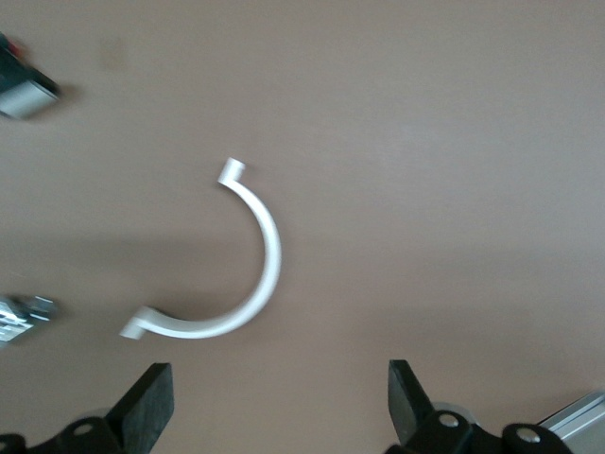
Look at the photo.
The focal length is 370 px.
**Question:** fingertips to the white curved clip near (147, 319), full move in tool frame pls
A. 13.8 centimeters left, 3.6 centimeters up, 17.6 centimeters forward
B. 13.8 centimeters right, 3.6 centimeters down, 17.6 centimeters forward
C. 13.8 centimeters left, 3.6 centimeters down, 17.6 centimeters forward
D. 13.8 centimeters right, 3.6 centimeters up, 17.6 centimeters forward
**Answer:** C.

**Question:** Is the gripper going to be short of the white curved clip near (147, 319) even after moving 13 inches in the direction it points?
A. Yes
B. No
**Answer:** B.

